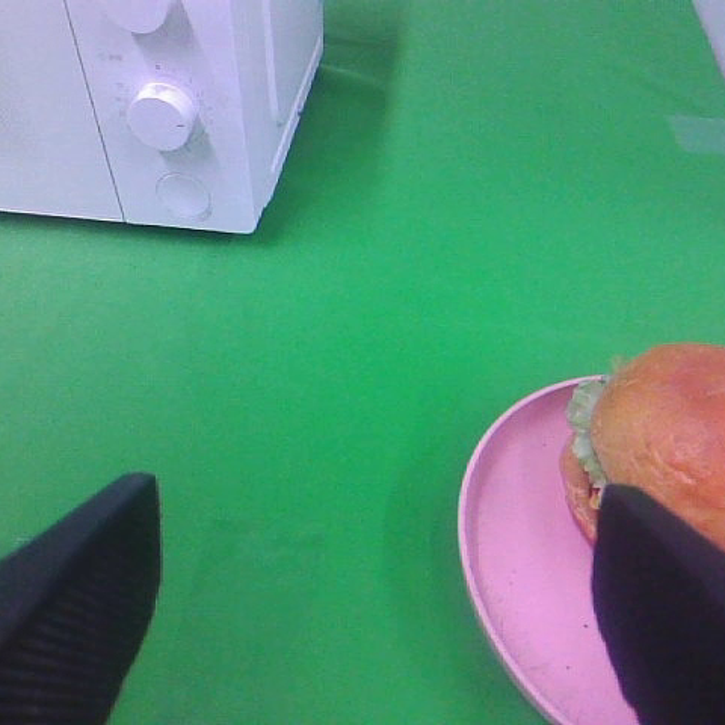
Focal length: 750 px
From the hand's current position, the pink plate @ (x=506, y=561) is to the right.
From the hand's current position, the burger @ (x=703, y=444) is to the right.
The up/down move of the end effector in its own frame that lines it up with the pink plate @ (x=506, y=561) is 16.1 cm down.
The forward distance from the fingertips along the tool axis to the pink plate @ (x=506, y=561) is 20.1 cm.
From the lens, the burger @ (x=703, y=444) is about 30.4 cm away.
